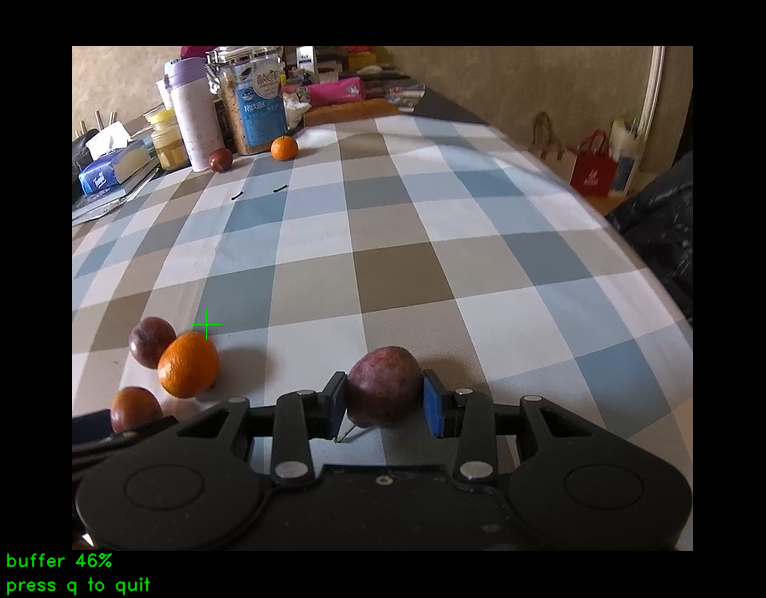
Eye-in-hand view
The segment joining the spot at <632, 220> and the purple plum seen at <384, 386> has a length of 752 mm.
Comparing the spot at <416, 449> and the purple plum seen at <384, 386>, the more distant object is the spot at <416, 449>.
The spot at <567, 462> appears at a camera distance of 52 mm.
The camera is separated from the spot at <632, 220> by 547 mm.
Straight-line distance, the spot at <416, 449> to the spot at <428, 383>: 49 mm.
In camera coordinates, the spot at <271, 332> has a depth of 196 mm.
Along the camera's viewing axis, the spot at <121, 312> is 215 mm out.
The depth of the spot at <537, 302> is 203 mm.
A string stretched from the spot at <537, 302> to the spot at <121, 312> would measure 349 mm.
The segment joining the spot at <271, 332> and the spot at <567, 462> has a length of 183 mm.
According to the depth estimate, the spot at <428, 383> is 118 mm from the camera.
